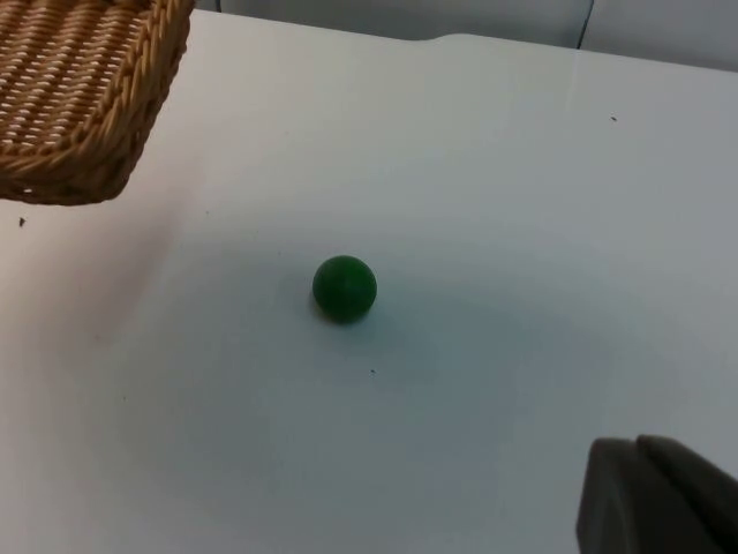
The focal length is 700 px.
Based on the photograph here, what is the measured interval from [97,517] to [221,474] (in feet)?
0.23

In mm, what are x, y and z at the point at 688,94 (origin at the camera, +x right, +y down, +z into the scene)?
(322, -204, 712)

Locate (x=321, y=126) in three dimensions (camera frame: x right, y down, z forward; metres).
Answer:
(-0.042, -0.156, 0.643)

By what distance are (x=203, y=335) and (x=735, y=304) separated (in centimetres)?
39.0

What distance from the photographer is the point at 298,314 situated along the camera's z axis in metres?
0.50

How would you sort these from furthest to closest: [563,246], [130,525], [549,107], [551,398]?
[549,107] → [563,246] → [551,398] → [130,525]

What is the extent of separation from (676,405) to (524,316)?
11.5 cm

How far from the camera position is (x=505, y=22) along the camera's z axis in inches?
30.12

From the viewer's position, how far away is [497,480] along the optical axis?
426 millimetres

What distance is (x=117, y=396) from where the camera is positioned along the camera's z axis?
44.8 cm

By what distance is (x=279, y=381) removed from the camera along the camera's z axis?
462 mm

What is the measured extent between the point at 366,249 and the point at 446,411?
0.15m

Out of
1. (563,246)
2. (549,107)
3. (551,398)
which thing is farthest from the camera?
(549,107)

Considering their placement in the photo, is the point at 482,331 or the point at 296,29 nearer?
the point at 482,331

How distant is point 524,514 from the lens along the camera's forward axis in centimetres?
41.3

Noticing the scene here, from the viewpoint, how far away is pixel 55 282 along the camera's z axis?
1.658ft

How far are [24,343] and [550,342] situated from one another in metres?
0.36

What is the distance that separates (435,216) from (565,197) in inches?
4.57

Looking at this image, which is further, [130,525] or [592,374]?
[592,374]

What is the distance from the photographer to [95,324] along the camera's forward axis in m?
0.48

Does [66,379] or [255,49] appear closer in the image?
[66,379]

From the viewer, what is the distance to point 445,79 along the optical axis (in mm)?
705

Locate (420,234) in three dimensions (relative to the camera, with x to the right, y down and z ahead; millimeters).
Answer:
(42, -50, 559)
